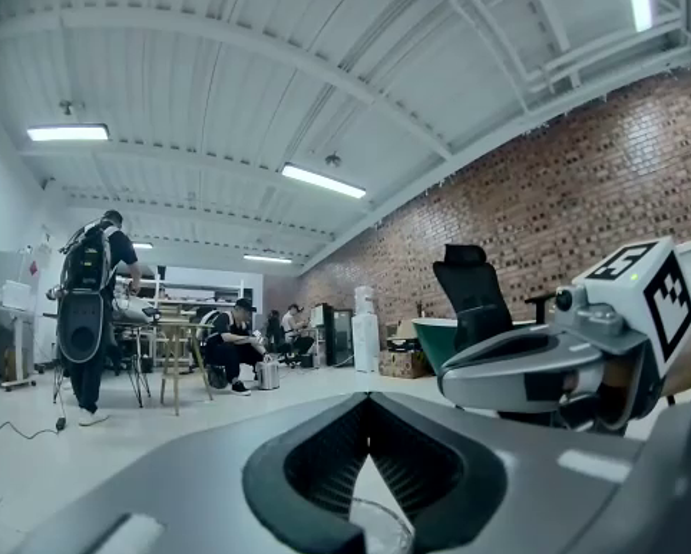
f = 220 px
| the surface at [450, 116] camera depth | 2.09 m. |
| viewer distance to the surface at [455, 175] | 2.44 m. |
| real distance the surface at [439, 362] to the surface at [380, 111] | 2.53 m. |
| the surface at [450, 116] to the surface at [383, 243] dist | 2.05 m. |
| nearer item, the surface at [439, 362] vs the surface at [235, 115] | The surface at [439, 362]. |
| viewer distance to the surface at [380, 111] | 1.93 m. |
